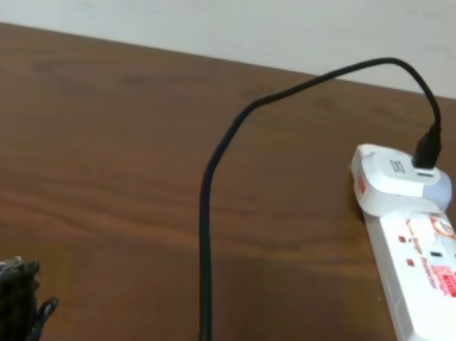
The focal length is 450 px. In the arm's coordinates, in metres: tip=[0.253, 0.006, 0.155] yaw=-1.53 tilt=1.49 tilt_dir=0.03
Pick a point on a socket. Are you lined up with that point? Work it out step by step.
Socket: pixel (431, 283)
Going straight down, the gripper lands: below the image
Error right in the image ≈ 0.138 m
Error up in the image ≈ 0.143 m
Image right, in the arm's axes = (cos(yaw), sin(yaw)) = (cos(-1.53), sin(-1.53)) = (0.041, -0.999)
Image up, in the arm's axes = (-sin(yaw), cos(yaw)) = (0.999, 0.041)
Move = error right × image right + error up × image up = 0.138 × (0.041, -0.999) + 0.143 × (0.999, 0.041) = (0.149, -0.132) m
New position = tip + move = (0.253, 0.006) + (0.149, -0.132) = (0.402, -0.126) m
Length of the move = √(0.149² + (-0.132)²) = 0.199 m
Lined up (within 0.02 m)? 0.199 ≥ 0.02, so no
